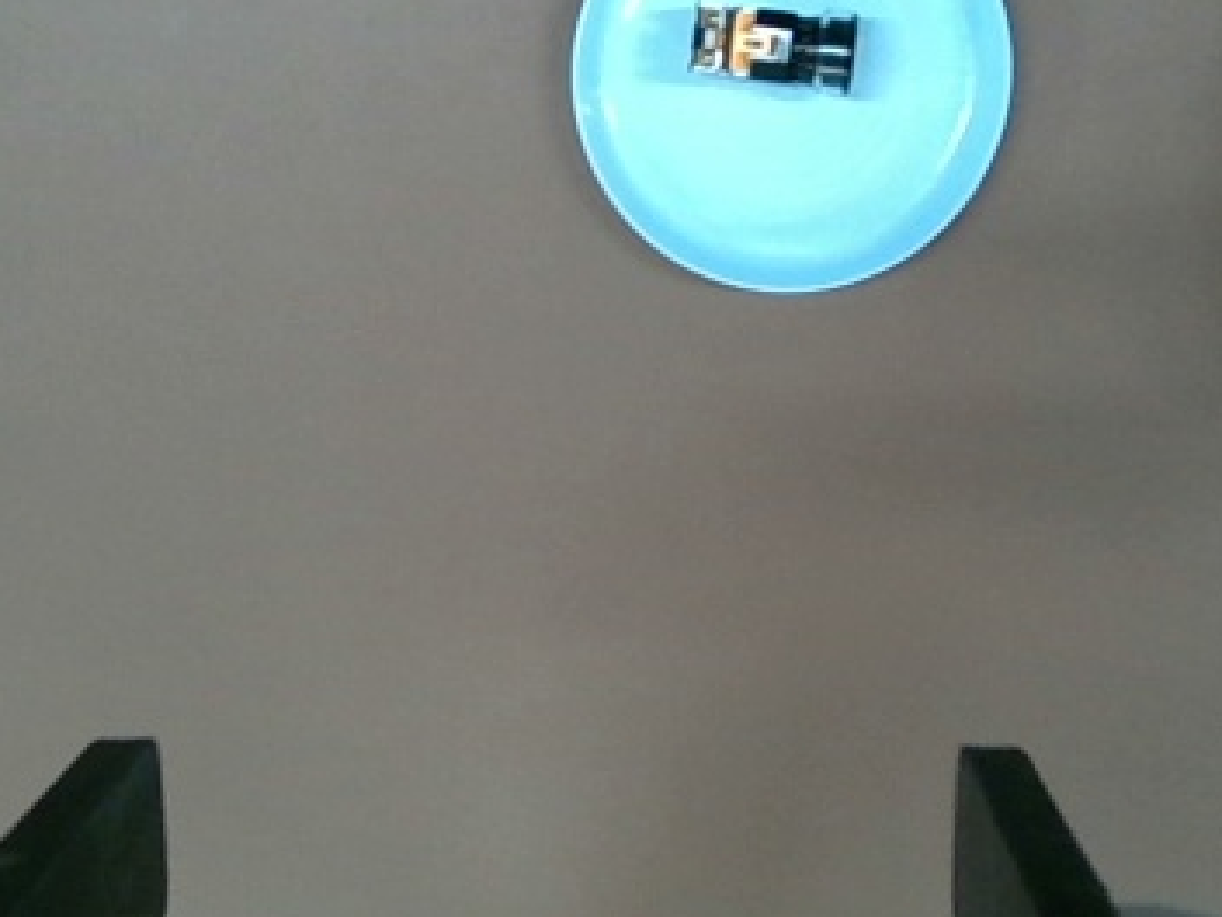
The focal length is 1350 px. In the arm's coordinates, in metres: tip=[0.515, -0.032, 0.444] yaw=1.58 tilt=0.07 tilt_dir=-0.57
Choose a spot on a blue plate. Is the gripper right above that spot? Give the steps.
Blue plate: at (765, 185)
Spot straight below the gripper: (661, 301)
Offset right in the image ≈ 0.047 m
Offset up in the image ≈ 0.053 m
Image right, in the arm's axes = (cos(yaw), sin(yaw)) = (cos(1.58), sin(1.58)) = (-0.009, 1.000)
Image up, in the arm's axes = (-sin(yaw), cos(yaw)) = (-1.000, -0.009)
Move = offset right × image right + offset up × image up = 0.047 × (-0.009, 1.000) + 0.053 × (-1.000, -0.009) = (-0.053, 0.047) m
Target = tip + move = (0.515, -0.032) + (-0.053, 0.047) = (0.462, 0.015) m
Distance to move = √((-0.053)² + 0.047²) = 0.071 m
Lined up (within 0.02 m)? 0.071 ≥ 0.02, so no
